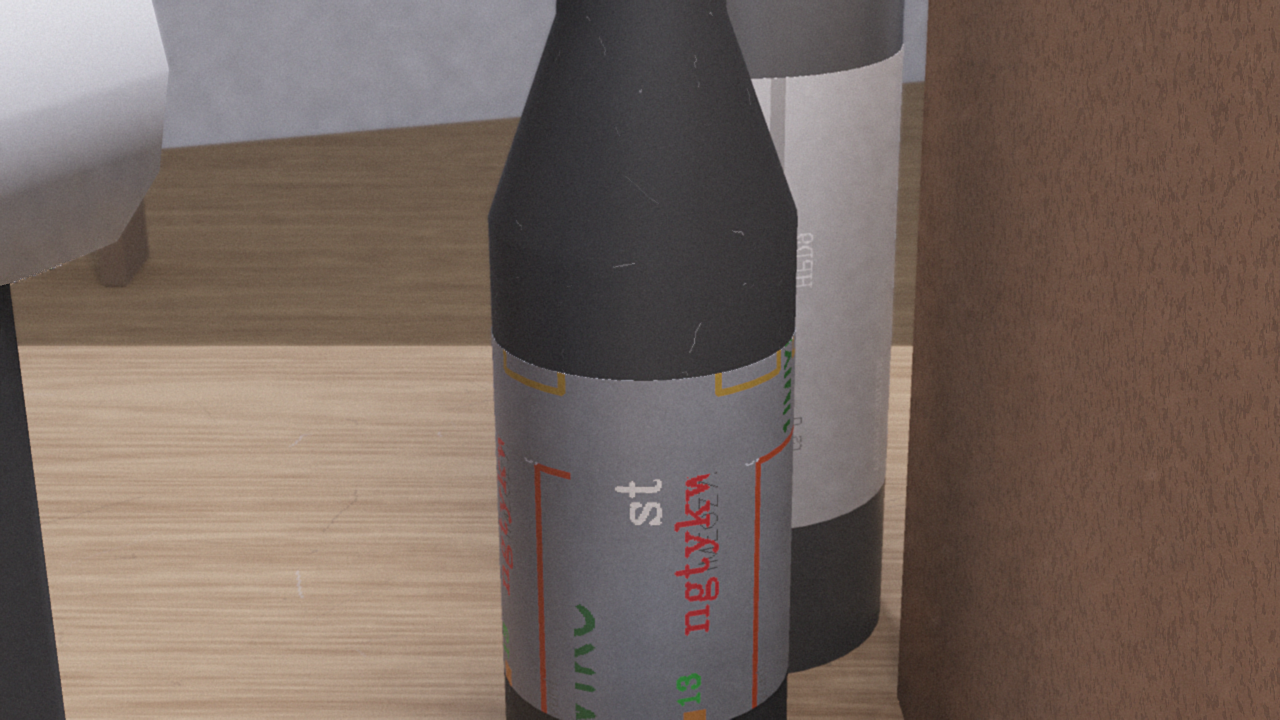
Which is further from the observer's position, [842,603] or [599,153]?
[842,603]

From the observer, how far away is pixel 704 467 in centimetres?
37.9

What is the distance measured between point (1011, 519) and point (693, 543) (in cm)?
6.2

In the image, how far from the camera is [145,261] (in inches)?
127.62

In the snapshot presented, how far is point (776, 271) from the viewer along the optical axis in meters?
0.377

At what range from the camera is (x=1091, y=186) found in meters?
0.299

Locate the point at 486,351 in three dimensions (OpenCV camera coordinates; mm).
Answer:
(-54, -3, 704)

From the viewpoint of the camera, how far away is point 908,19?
4.298 metres

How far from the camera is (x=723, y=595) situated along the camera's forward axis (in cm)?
39.1

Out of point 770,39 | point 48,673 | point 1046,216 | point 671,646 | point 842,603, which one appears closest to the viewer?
point 48,673

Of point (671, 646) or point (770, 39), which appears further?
point (770, 39)

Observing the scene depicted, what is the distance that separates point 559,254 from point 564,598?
0.231 ft

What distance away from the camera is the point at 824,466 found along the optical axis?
480 millimetres

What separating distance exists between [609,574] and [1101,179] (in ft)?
0.446

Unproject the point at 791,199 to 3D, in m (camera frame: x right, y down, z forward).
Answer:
(0.029, -0.031, 0.385)

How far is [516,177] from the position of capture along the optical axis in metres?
0.375

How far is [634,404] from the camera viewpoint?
372 millimetres

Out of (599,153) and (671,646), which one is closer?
(599,153)

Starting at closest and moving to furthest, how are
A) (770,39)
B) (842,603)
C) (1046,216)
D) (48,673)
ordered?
(48,673), (1046,216), (770,39), (842,603)

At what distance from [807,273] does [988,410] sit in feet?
0.308

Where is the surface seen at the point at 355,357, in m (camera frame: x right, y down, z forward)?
(-0.099, -0.001, 0.699)

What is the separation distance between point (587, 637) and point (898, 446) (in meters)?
0.251

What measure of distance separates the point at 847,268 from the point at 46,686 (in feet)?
0.787
